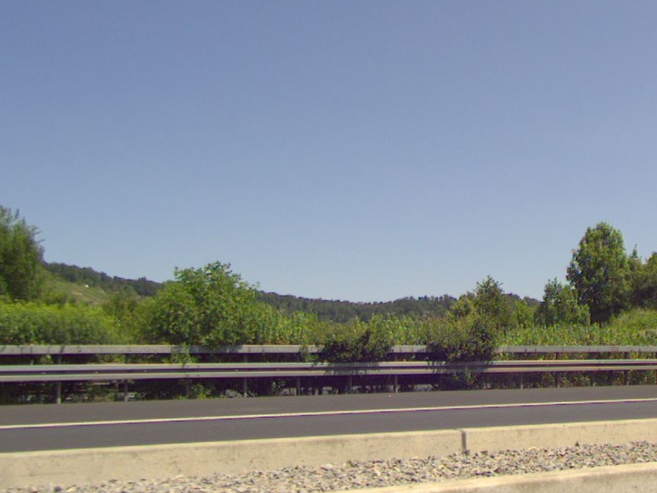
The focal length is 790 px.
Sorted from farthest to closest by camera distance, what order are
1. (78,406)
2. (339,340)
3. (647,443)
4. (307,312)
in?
(307,312)
(339,340)
(78,406)
(647,443)

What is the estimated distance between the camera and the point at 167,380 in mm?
18926

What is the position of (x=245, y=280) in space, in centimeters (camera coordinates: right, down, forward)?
(-196, 85, 2001)

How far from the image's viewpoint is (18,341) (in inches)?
683

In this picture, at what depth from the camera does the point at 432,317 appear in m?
21.5

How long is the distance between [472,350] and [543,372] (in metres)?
3.41

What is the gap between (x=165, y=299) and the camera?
19283 millimetres

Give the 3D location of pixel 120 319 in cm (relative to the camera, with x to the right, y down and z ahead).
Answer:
(-489, 174, 1986)

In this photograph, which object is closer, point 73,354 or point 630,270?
point 73,354

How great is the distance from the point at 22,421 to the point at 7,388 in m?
5.62

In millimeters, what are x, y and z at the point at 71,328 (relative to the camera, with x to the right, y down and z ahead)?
(-5456, 1756, 18041)

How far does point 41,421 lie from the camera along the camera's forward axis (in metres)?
12.7

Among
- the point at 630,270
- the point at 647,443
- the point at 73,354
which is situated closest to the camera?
the point at 647,443

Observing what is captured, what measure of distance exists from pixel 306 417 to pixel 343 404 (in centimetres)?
206

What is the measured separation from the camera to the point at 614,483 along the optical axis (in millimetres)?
3483

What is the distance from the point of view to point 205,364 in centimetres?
1847

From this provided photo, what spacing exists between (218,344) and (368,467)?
46.2 ft

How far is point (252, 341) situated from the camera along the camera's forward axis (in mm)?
19045

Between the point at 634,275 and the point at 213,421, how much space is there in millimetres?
57803

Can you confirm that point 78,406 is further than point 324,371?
No

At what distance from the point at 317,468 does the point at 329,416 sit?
8461 millimetres

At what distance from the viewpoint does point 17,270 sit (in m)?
43.2

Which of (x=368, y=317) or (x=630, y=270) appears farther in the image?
(x=630, y=270)
